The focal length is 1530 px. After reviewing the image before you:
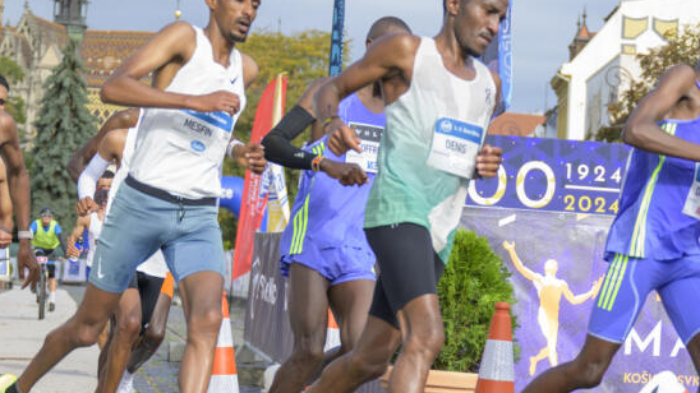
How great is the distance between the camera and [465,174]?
18.4 feet

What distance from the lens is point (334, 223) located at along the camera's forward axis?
23.3ft

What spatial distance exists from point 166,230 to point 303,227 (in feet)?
3.69

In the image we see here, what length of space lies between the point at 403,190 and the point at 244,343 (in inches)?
389

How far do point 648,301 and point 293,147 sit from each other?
151 inches

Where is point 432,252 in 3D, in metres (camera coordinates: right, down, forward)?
(0.30, 0.20, 5.54)

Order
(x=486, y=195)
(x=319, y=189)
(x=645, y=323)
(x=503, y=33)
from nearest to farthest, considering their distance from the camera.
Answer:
(x=319, y=189) < (x=645, y=323) < (x=503, y=33) < (x=486, y=195)

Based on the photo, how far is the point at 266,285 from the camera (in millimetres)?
13881

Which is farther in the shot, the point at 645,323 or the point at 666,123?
the point at 645,323

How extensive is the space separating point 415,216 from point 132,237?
4.46ft

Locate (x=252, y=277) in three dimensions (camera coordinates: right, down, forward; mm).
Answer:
(-1000, 831, 15711)

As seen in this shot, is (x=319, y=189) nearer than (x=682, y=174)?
No

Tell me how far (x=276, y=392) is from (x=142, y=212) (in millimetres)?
1463

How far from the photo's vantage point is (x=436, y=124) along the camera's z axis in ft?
18.2

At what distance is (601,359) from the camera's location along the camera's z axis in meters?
5.80

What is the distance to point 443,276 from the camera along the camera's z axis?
26.7 ft

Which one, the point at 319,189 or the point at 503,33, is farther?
the point at 503,33

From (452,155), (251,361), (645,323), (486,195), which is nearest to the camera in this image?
(452,155)

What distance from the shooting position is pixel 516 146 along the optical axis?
62.3 ft

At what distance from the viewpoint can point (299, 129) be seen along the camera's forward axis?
18.5 feet

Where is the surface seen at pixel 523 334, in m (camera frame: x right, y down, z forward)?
(1.02, 0.82, 8.96)

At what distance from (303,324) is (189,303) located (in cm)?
110

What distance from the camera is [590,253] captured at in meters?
9.08
